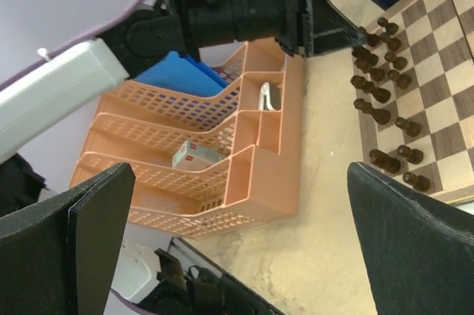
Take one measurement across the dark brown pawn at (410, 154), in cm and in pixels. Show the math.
Physical size: about 2.9 cm
Opposite edges: (396, 150), (423, 159)
Apparent size = sqrt((423 - 396)^2 + (159 - 150)^2) = 28 px
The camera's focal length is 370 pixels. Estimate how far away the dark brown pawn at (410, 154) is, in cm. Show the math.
Distance from the camera = focal length * physical size / apparent size = 370 * 2.9 / 28 = 38.3 cm
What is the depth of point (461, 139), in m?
0.336
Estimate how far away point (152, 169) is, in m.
0.676
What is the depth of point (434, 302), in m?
0.083
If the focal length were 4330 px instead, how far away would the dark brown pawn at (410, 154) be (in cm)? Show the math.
Distance from the camera = focal length * physical size / apparent size = 4330 * 2.9 / 28 = 448.5 cm
